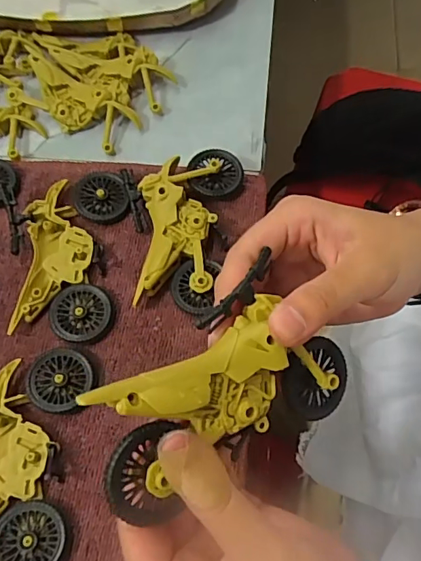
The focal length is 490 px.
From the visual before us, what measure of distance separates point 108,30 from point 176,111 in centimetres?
9.0

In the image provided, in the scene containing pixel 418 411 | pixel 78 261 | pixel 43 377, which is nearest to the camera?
pixel 43 377

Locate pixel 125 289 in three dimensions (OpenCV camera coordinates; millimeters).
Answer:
(-53, 6, 315)

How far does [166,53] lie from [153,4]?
0.163ft

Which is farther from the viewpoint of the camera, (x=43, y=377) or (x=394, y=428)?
(x=394, y=428)

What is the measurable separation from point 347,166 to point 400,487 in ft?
1.460

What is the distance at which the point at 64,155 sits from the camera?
1.217 ft

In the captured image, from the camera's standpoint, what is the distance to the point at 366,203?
0.674 m

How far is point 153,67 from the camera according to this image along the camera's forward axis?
38.4 cm

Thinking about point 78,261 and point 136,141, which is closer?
point 78,261

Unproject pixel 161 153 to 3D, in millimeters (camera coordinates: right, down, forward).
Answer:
(-35, -94, 371)

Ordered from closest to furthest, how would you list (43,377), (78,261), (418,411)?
(43,377) < (78,261) < (418,411)

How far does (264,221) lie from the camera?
223 millimetres

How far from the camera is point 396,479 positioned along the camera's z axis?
0.357 m

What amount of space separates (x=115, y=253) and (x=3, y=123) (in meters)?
0.142

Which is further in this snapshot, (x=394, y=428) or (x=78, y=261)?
(x=394, y=428)

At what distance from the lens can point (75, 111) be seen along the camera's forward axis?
1.224ft

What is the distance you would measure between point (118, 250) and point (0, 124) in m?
0.142

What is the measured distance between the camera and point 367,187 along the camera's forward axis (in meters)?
0.666

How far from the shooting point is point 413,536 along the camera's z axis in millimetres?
325

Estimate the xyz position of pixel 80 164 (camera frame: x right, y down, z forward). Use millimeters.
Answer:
(-91, -82, 360)

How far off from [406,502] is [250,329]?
0.779 feet

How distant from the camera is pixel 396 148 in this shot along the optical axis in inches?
25.39
